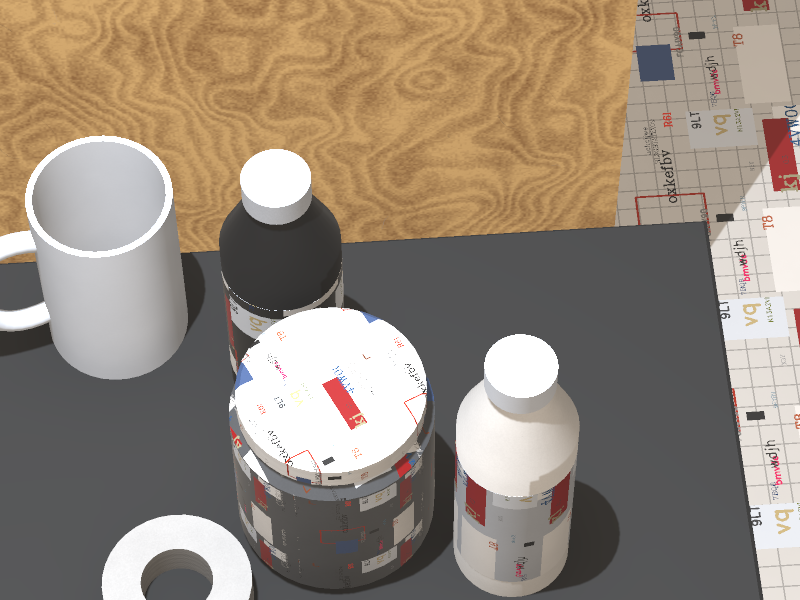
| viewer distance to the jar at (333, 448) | 4.0 ft |
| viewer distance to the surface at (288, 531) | 4.2 ft |
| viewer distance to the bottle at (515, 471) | 4.0 ft |
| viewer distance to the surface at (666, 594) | 4.3 ft |
